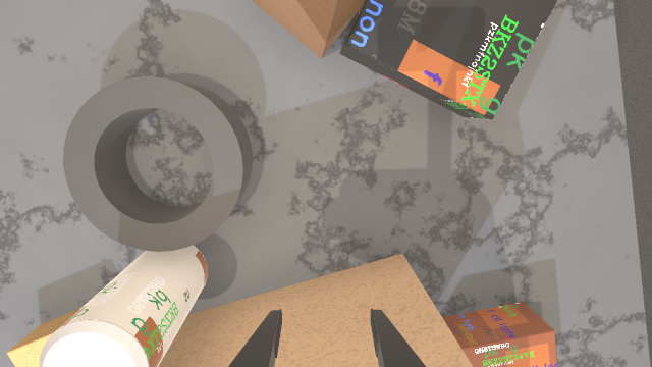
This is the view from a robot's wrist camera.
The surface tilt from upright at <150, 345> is 0 deg.
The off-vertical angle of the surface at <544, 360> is 90 deg.
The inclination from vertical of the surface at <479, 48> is 90 deg.
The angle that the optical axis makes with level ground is 79 deg.
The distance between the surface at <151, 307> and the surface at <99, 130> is 117 mm.
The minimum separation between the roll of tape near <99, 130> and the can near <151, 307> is 5 mm.
